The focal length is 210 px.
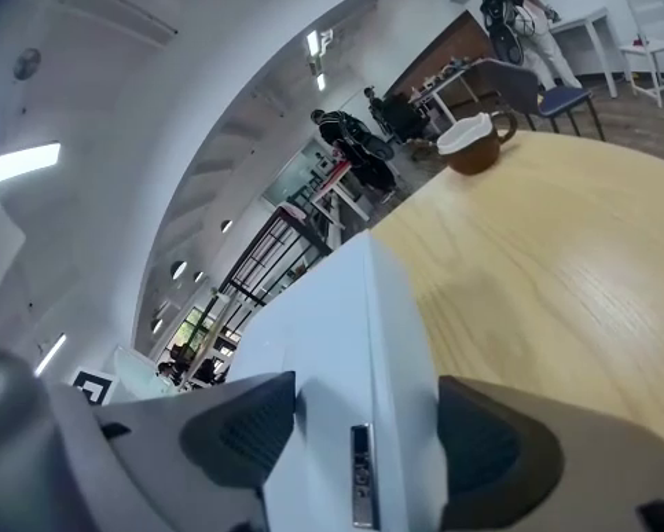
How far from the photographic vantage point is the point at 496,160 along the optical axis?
24.6 cm

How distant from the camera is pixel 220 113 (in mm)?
1906

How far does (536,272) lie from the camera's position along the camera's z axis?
122mm

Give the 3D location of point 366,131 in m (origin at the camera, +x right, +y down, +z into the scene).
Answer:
(0.422, -1.855, 2.542)

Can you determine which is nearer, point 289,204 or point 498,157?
point 498,157

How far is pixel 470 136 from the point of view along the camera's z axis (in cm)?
22.6

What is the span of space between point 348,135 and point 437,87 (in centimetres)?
174.3

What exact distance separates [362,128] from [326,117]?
0.52 metres

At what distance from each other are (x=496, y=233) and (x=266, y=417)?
0.26 meters

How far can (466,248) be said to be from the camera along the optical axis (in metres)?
0.20

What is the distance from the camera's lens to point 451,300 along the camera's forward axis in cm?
18.2

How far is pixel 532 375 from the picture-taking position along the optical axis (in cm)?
8.8

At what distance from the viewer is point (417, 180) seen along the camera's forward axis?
253.1 centimetres

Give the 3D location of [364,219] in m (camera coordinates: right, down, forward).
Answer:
(0.474, -0.689, 2.970)

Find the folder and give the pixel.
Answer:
[336, 334]

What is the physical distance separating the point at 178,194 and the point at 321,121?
2.12 m

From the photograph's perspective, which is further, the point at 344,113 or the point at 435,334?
the point at 344,113

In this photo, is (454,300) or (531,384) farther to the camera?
(454,300)
